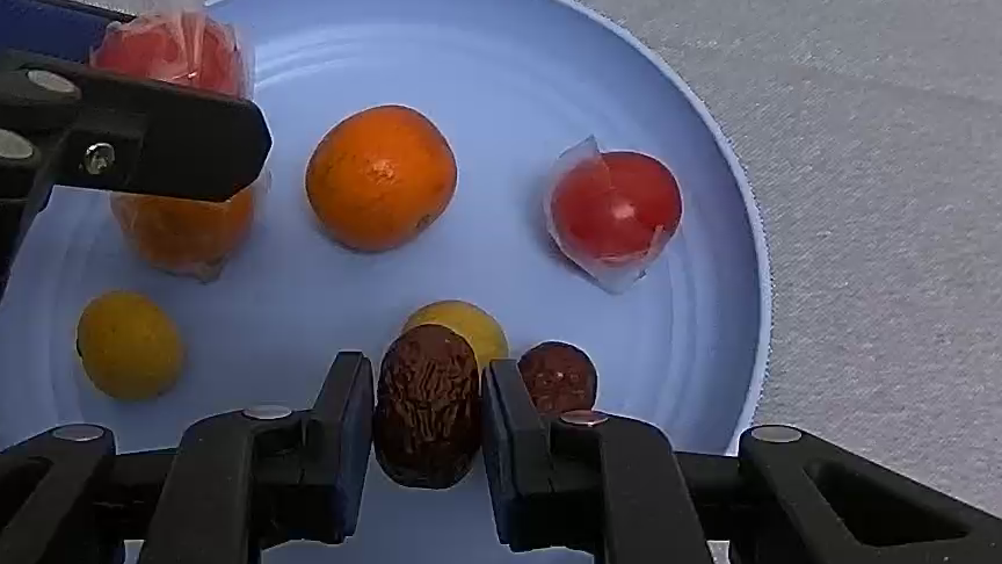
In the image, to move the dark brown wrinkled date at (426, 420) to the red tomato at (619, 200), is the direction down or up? up
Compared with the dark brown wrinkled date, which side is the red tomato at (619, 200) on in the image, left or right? right
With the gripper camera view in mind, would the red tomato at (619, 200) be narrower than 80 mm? yes
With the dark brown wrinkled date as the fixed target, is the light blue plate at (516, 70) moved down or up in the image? down
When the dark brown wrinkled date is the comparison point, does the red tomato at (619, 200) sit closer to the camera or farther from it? farther
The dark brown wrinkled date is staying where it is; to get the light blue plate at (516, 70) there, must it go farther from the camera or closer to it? closer
